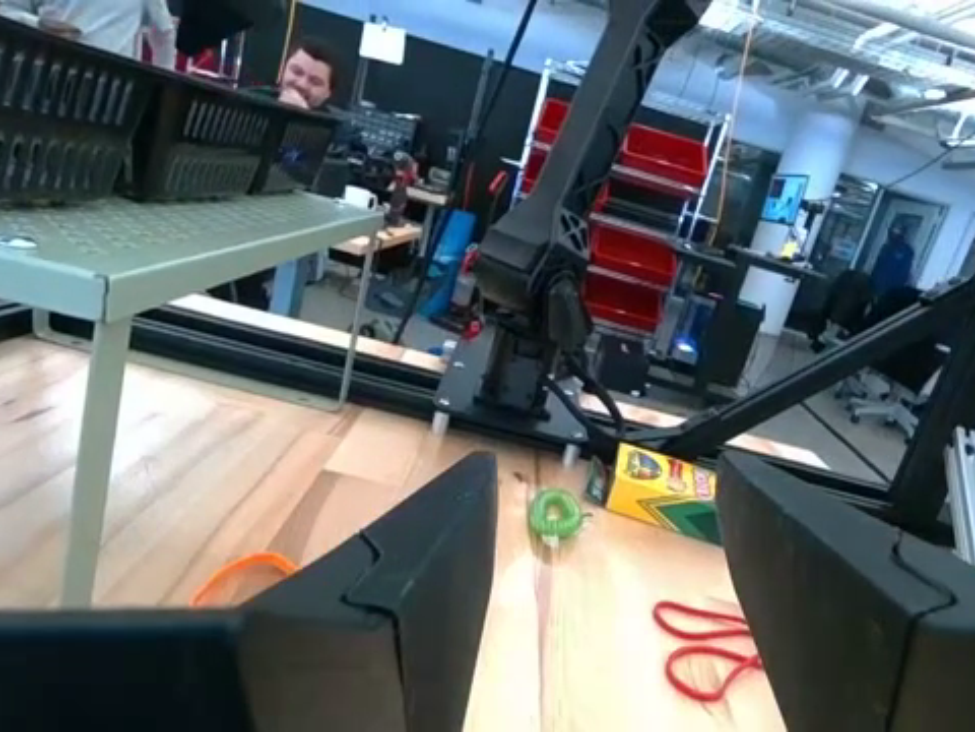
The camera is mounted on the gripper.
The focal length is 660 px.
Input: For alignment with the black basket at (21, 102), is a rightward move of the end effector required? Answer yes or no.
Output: No
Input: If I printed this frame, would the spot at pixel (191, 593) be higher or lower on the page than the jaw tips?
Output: Lower
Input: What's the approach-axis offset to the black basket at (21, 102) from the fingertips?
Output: 10.5 centimetres
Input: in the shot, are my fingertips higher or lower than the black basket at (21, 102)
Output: Lower
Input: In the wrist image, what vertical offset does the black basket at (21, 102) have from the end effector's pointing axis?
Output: Up 6.4 centimetres
